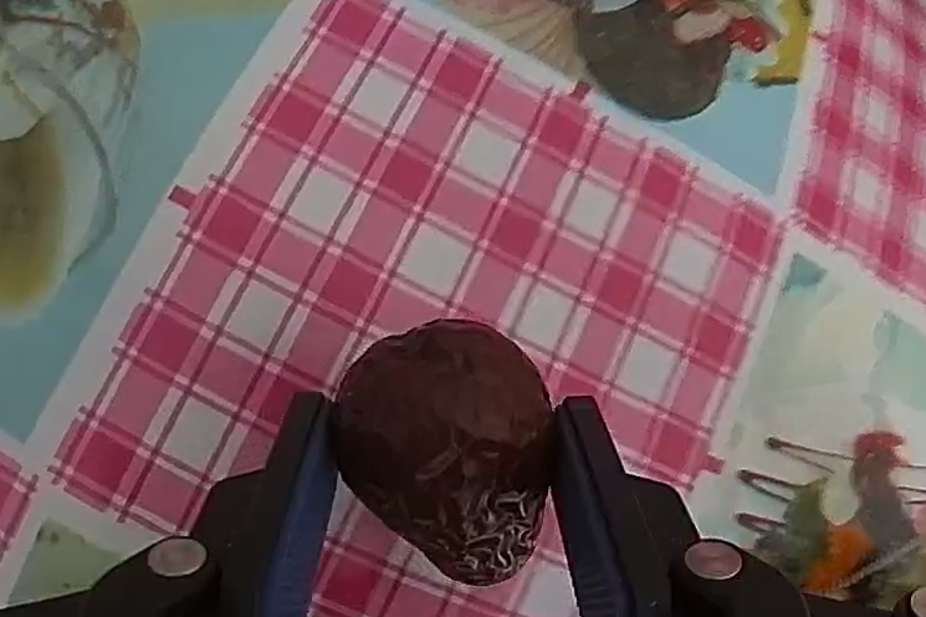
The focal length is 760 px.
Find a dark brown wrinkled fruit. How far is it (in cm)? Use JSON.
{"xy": [445, 417], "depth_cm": 9.8}
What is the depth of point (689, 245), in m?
0.164
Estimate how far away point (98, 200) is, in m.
0.139
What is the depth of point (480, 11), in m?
0.168
